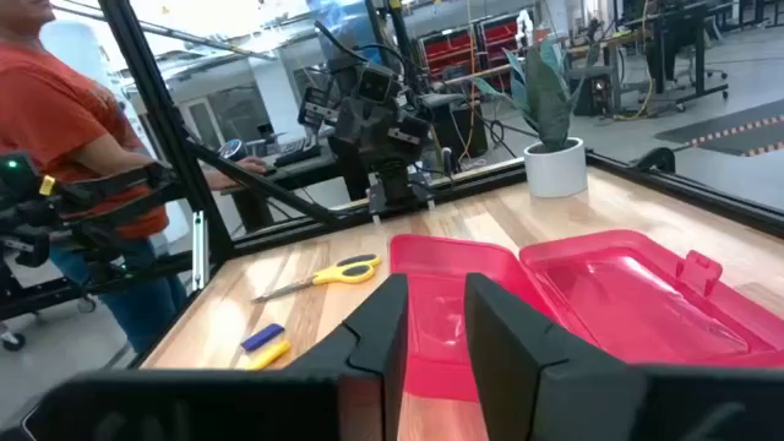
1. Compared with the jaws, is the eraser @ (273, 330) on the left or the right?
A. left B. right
A. left
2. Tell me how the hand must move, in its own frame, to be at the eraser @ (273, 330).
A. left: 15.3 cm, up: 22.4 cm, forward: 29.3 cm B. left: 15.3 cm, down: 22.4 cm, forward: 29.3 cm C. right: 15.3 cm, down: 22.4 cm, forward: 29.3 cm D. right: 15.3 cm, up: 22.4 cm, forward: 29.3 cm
B. left: 15.3 cm, down: 22.4 cm, forward: 29.3 cm
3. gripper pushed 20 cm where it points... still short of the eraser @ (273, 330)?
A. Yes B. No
A. Yes
